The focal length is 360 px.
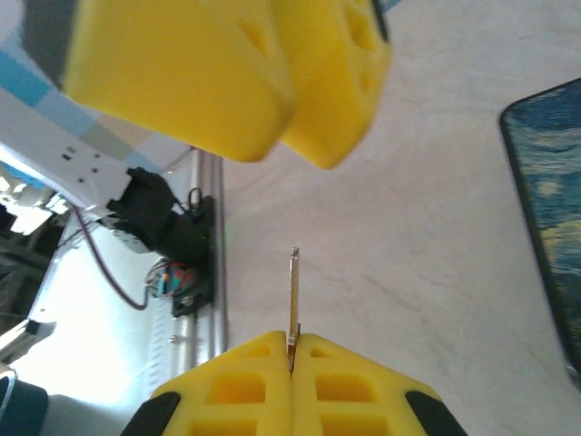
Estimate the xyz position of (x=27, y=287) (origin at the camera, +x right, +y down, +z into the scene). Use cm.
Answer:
(-223.3, 58.9, 305.0)

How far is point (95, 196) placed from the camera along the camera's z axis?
388 millimetres

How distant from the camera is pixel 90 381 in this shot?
0.520 m

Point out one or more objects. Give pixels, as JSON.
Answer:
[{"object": "key", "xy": [295, 291]}]

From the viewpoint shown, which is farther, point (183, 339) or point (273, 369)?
point (183, 339)

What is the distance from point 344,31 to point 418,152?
322mm

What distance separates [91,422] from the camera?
465mm

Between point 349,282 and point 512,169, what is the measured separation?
0.572 feet

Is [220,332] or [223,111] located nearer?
[223,111]

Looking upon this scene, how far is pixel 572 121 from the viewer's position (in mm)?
199

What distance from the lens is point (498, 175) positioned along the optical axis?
0.304m

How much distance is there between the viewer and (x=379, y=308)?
30.5 cm

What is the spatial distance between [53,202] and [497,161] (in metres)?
1.333

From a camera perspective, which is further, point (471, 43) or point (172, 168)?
point (172, 168)

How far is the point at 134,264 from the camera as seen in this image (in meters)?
0.633

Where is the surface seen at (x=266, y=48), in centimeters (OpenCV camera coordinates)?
(-0.3, -2.8, 5.9)

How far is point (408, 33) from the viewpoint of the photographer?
500 millimetres

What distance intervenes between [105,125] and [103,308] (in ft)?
1.147
